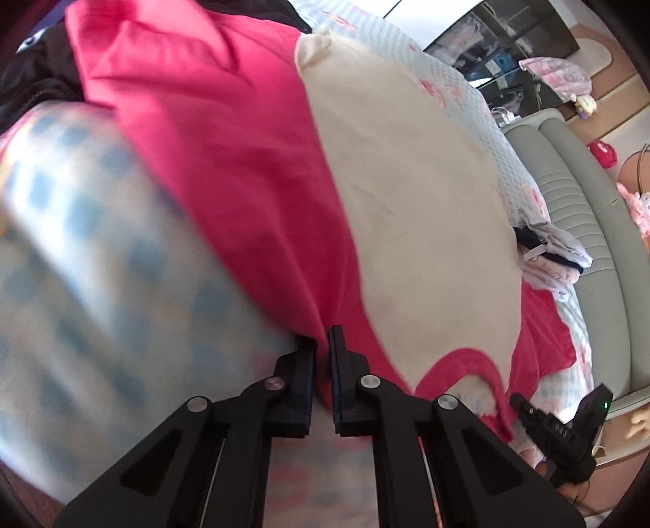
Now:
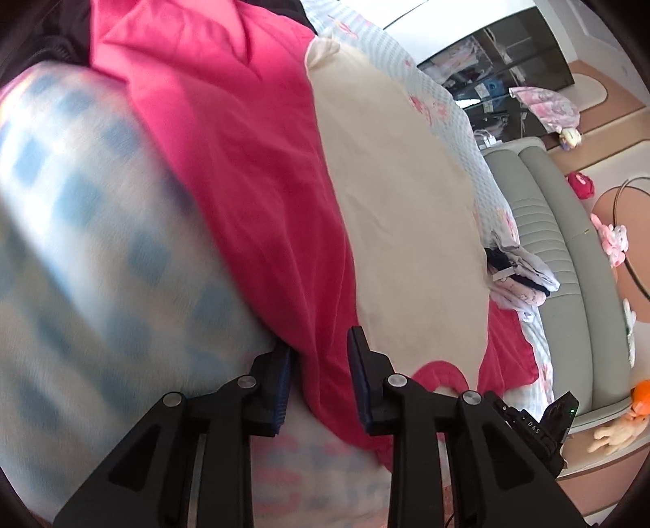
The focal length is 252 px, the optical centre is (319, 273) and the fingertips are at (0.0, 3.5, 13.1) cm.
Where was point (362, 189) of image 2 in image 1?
[368, 177]
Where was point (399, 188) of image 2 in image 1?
[414, 173]
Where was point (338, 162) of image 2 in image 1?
[339, 153]
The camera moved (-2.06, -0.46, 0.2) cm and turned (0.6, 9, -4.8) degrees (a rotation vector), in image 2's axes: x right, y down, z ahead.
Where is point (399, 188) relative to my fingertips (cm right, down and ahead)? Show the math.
In image 1: (414, 173)
Lens distortion: too large to triangulate
Depth by eye ≈ 26.9 cm
Right of the camera ≈ 9.2 cm
Down from the camera ≈ -9.9 cm
Offset = (right, down, depth) - fingertips = (9.2, -9.9, 26.9) - (0.0, 3.5, 13.1) = (9.2, -13.4, 13.8) cm
Would closing now pinch that exact spot? no
